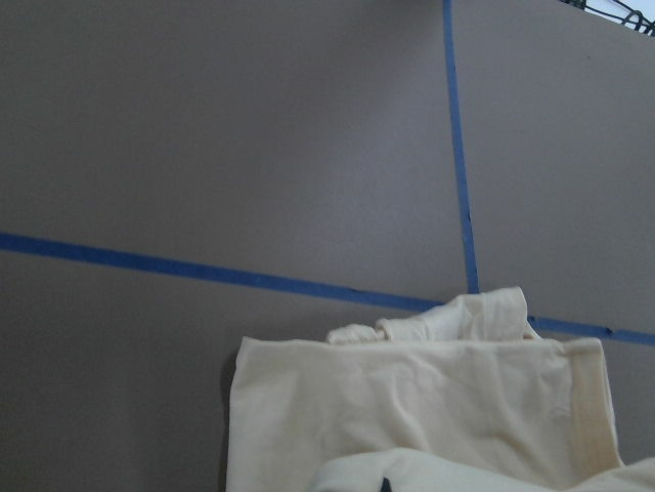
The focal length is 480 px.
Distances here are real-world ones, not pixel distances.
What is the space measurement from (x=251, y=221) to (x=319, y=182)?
0.064 m

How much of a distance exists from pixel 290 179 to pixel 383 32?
7.67 inches

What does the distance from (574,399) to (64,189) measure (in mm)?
380

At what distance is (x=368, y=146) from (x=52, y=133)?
22.7cm

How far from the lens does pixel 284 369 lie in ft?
0.938

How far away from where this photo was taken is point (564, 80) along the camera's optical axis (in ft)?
1.663

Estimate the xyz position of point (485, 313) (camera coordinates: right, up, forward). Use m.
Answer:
(0.116, -0.047, 0.352)

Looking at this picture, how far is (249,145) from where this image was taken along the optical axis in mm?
353

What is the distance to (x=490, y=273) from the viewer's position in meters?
0.378

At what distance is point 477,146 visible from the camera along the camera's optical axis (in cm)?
42.9

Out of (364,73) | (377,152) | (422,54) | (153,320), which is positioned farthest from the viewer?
(422,54)

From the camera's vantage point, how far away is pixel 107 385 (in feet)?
0.864

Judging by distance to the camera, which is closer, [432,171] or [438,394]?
[438,394]

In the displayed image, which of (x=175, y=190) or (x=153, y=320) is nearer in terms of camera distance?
(x=153, y=320)

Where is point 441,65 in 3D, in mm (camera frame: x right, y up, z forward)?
(108, 175, 454)

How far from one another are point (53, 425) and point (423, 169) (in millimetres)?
312

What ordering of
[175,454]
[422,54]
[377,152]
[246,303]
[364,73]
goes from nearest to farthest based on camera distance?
[175,454] → [246,303] → [377,152] → [364,73] → [422,54]

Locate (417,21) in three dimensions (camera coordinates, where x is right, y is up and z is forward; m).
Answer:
(0.087, 0.223, 0.466)

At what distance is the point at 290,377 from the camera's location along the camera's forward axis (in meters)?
0.285

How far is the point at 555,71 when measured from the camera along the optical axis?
0.508 m

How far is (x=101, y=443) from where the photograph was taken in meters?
0.252

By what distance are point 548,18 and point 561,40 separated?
3.1 centimetres
